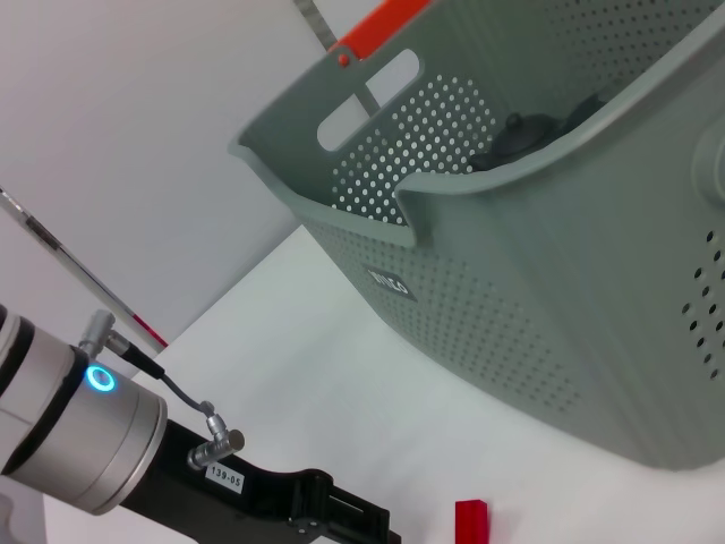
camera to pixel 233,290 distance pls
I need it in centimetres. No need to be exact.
It's 82 centimetres away.

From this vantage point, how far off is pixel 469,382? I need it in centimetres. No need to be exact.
About 44 centimetres from the camera.

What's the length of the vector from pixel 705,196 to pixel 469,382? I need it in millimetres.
About 225 millimetres apart.

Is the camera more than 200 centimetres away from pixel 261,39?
No.

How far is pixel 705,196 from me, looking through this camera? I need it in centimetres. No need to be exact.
Roughly 25 centimetres.

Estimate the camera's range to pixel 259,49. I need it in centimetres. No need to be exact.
It's about 79 centimetres away.

